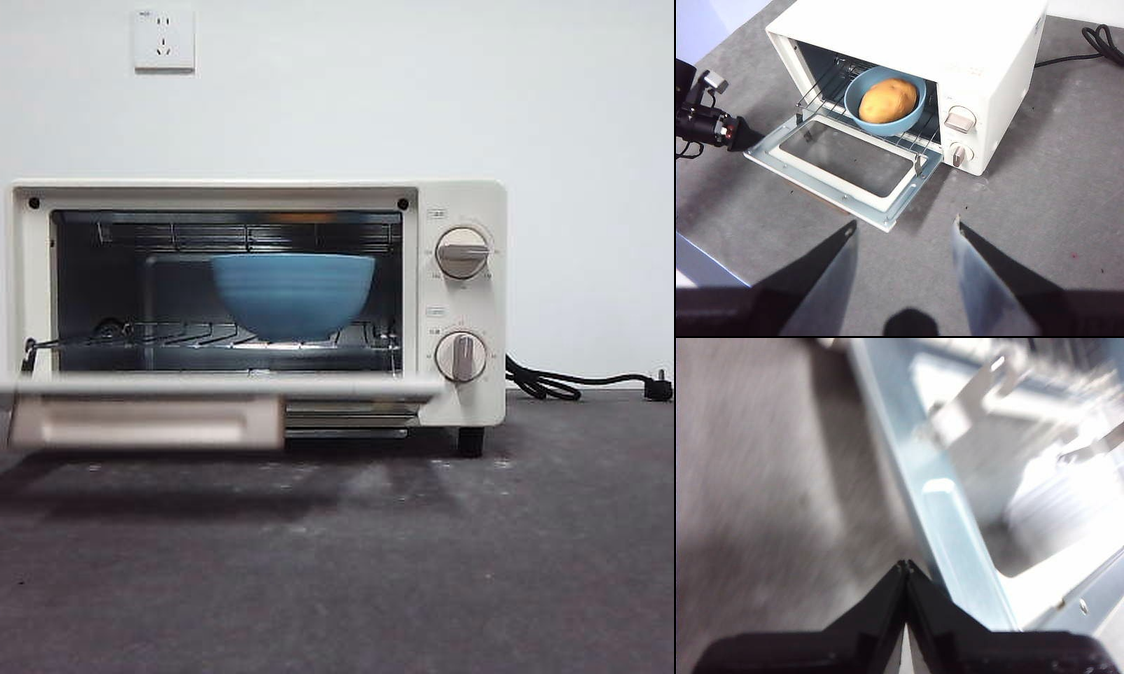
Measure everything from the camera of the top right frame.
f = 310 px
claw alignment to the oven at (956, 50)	0.063 meters to the right, then 0.066 meters up
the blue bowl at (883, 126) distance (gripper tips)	0.304 meters
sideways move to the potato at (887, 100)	0.025 meters to the left
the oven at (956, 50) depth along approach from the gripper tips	0.296 meters
